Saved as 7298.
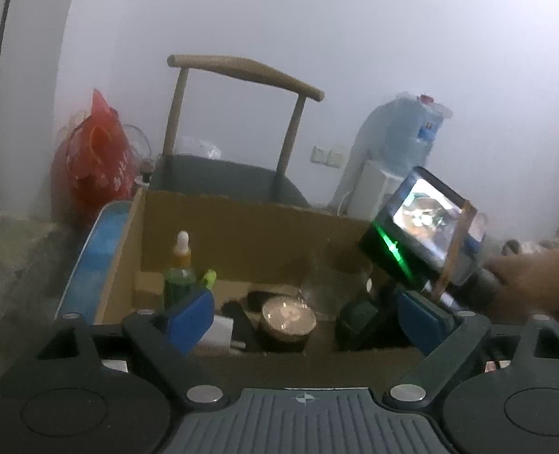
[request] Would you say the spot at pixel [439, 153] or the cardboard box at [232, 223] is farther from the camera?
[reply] The spot at pixel [439, 153].
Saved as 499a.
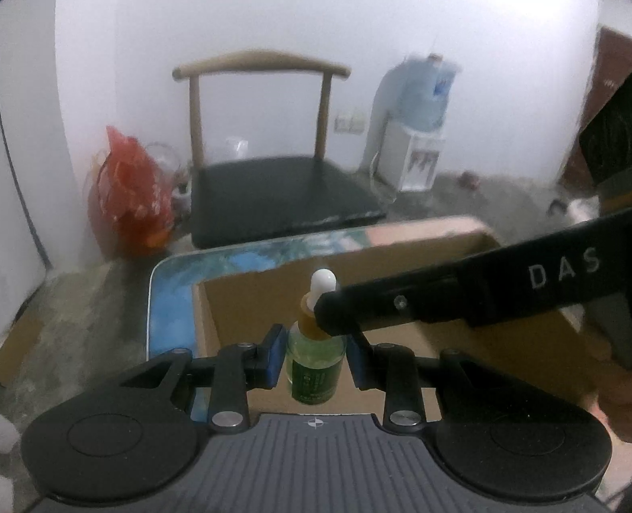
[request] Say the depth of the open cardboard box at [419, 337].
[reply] 31.2 cm.
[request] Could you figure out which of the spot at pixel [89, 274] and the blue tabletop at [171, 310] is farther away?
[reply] The spot at pixel [89, 274].
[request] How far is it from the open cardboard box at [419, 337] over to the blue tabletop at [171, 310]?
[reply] 28.2 cm.
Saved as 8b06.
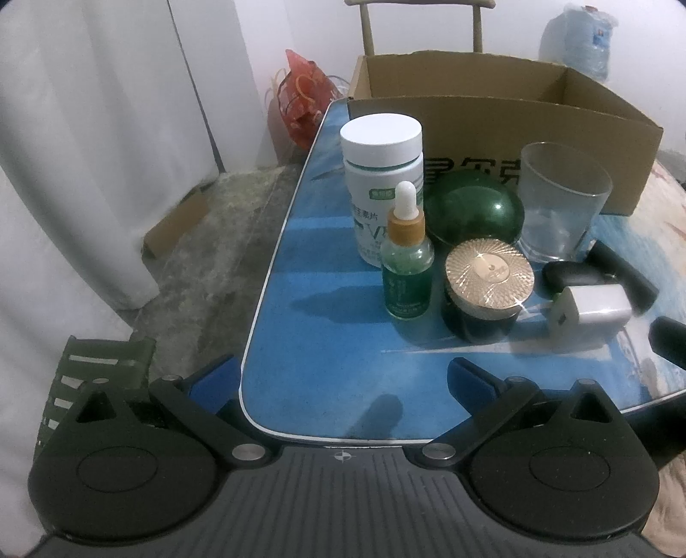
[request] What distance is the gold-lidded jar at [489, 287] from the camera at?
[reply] 17.1 cm.
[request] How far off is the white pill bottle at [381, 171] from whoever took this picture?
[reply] 18.0 cm.
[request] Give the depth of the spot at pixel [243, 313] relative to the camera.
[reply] 82.4 cm.
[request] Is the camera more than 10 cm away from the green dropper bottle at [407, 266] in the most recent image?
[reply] Yes.
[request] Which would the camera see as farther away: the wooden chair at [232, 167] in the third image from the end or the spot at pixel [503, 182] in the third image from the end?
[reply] The spot at pixel [503, 182] in the third image from the end.
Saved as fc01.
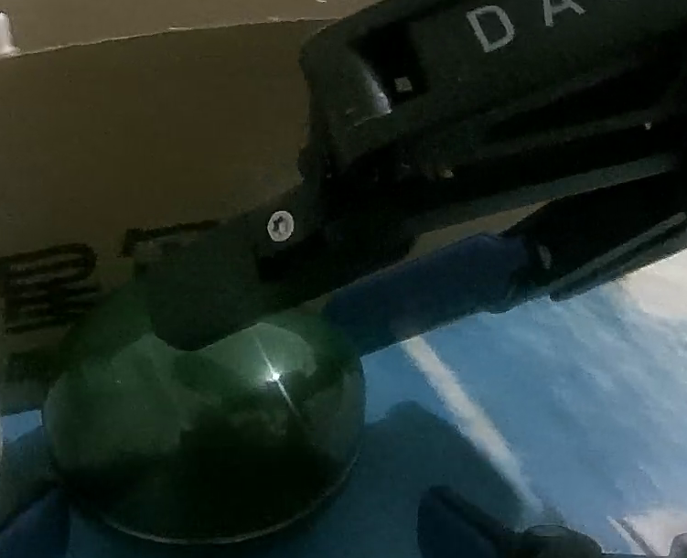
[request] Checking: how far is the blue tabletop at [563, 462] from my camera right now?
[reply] 19.6 cm.
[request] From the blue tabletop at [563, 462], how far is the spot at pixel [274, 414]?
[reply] 10.6 cm.
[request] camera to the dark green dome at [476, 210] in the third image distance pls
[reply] 20.8 cm.
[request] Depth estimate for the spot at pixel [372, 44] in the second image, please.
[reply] 119.4 cm.
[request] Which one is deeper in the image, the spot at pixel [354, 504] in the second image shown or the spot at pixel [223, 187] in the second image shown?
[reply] The spot at pixel [223, 187] in the second image shown.
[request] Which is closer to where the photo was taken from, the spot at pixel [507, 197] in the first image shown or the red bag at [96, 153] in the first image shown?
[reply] The red bag at [96, 153] in the first image shown.
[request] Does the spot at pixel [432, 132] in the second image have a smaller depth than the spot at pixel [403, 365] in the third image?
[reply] No.
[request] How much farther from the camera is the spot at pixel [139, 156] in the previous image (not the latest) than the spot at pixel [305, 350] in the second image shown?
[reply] 73.9 cm.
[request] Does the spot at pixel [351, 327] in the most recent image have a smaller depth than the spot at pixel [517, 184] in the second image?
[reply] Yes.
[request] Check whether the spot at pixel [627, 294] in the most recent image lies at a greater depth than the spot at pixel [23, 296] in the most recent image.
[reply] Yes.
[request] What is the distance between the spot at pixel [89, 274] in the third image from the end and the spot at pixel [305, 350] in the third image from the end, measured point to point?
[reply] 115.3 cm.
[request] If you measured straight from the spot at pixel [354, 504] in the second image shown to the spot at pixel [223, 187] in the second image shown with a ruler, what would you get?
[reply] 66.0 cm.
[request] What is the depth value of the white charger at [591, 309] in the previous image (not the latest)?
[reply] 14.8 cm.
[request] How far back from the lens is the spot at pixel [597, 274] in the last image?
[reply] 16.0 cm.
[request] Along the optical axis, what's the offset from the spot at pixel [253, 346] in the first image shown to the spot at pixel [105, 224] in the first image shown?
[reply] 13.4 cm.
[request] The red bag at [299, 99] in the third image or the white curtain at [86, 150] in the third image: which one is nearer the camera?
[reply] The white curtain.
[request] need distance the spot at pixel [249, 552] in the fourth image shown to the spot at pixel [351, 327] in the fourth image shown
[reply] 6.2 cm.
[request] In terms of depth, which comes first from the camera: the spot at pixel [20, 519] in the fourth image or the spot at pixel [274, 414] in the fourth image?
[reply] The spot at pixel [20, 519] in the fourth image.
